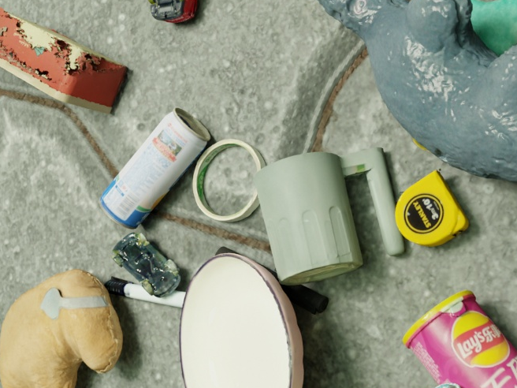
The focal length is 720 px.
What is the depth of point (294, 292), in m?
0.71
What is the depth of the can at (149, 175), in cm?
78.1
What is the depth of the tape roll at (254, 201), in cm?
75.5
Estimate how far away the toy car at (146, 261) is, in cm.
78.5
